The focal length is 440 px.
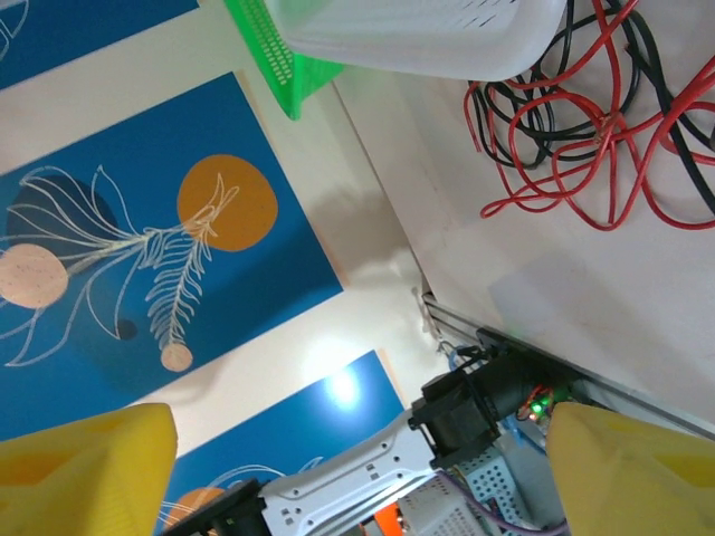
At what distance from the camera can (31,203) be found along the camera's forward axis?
67.8cm

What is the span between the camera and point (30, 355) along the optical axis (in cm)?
69.8

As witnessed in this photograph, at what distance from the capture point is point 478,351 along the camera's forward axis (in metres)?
0.587

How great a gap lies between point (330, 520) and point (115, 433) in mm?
458

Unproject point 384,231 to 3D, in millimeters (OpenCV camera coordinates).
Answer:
(53, -66, 793)

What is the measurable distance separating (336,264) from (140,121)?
15.49 inches

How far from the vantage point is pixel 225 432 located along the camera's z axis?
2.528 feet

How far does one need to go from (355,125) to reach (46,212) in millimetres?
505

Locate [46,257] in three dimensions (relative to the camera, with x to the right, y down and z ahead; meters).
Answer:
(-0.490, -0.017, 0.690)

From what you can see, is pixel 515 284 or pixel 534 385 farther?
pixel 534 385

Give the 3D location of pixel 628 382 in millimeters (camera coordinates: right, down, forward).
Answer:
(218, 91, 347)

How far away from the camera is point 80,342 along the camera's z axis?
71.1 cm

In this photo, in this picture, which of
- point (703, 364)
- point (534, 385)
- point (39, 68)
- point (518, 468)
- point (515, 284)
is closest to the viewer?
point (703, 364)

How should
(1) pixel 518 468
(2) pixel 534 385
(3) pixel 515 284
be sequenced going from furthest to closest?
(1) pixel 518 468 → (2) pixel 534 385 → (3) pixel 515 284

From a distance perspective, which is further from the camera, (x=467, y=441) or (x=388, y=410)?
(x=388, y=410)

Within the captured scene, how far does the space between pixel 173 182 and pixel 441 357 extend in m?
0.569

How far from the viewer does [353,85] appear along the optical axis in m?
0.605

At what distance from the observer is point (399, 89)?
0.472 metres

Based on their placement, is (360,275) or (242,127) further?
(360,275)

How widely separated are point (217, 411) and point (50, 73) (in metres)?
0.601

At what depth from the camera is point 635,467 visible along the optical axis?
0.066 meters

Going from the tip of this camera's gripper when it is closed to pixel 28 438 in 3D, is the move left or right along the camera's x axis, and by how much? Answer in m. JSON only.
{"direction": "left", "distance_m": 0.057}

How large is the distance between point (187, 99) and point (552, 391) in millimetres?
672

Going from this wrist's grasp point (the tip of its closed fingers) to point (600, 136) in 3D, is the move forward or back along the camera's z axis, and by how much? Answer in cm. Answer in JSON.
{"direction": "forward", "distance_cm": 13.5}

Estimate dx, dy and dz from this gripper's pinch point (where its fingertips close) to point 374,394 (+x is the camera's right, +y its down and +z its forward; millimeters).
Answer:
(35, 202, 724)

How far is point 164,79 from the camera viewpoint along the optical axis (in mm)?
696

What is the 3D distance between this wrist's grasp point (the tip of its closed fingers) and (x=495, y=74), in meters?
0.118
